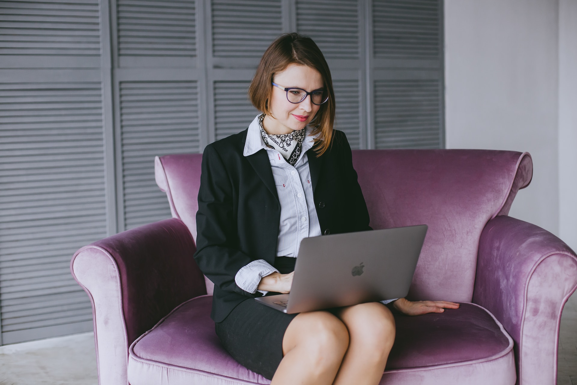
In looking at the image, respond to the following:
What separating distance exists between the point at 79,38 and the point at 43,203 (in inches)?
31.8

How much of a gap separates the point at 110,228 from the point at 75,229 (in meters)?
0.16

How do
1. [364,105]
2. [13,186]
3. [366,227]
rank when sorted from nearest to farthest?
[366,227] → [13,186] → [364,105]

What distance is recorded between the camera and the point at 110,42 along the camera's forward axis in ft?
7.54

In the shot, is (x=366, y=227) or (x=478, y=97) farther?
(x=478, y=97)

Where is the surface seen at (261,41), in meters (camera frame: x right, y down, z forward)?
(-0.15, -0.82, 2.58)

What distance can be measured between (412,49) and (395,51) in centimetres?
12

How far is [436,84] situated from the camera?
294 cm

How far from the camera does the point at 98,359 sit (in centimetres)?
124

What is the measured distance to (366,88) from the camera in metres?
2.78

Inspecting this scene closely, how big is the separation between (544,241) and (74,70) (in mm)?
2097

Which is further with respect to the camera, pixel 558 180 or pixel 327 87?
pixel 558 180

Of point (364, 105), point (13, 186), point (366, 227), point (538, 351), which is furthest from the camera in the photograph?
point (364, 105)

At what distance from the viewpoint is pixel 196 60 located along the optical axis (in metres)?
2.45

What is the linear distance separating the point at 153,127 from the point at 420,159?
138cm

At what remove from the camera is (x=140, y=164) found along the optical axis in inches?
95.0

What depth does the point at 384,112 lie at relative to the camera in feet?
9.34

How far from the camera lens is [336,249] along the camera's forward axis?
93 centimetres

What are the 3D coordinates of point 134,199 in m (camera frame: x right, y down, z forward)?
(-0.78, 0.04, 2.41)

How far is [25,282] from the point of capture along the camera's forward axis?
88.3 inches

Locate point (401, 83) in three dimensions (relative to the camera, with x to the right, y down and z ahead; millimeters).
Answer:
(677, -656, 2861)

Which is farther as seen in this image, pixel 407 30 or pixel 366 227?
pixel 407 30

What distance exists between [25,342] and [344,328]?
188 cm
